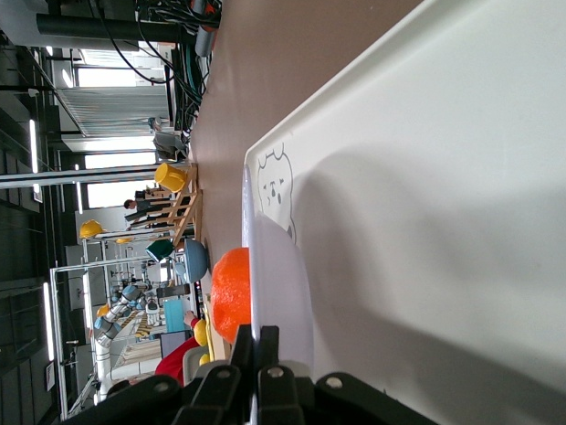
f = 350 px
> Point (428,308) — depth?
159 millimetres
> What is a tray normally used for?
It is used for holding or carrying things.
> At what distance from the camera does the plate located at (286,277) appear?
172 millimetres
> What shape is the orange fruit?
Round, like a ball
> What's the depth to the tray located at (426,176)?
152 millimetres
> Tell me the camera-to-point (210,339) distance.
1007 millimetres
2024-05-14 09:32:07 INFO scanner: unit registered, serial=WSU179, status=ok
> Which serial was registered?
WSU179
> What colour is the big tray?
The big tray is white.
